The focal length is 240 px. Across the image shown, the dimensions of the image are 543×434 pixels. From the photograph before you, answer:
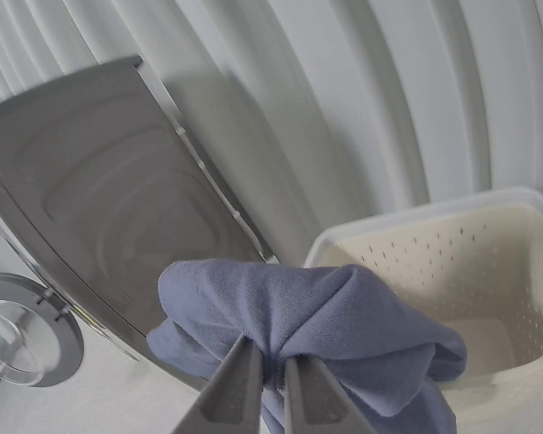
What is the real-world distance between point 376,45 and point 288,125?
0.27 metres

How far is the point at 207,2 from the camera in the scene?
403 mm

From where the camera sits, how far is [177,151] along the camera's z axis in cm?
49.8

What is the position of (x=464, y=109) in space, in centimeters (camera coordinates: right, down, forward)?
(39.9, -21.4, 38.9)

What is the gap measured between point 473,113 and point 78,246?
775mm

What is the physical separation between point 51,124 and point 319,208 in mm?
634

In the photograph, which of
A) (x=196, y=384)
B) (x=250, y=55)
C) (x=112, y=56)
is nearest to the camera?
(x=196, y=384)

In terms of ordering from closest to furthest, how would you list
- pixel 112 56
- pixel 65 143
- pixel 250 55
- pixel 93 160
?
1. pixel 65 143
2. pixel 93 160
3. pixel 250 55
4. pixel 112 56

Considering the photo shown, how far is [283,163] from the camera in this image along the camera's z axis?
614 mm

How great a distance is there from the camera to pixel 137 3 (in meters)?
0.45

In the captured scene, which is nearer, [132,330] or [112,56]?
[132,330]

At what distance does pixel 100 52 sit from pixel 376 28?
0.78 m

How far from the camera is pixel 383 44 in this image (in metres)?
0.42

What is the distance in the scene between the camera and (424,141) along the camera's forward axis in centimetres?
51.9

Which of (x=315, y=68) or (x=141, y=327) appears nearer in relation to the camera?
(x=141, y=327)

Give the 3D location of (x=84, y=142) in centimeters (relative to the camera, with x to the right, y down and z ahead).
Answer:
(-31.4, -12.1, 33.1)

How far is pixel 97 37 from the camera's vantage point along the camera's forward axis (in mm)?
529

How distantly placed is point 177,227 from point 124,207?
0.12m

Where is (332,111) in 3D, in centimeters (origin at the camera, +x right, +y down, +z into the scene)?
(15.5, -26.4, 56.5)

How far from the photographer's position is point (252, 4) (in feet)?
1.44

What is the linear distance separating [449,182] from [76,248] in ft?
2.57

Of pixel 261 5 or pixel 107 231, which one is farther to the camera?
pixel 261 5

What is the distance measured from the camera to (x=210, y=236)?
0.54 metres
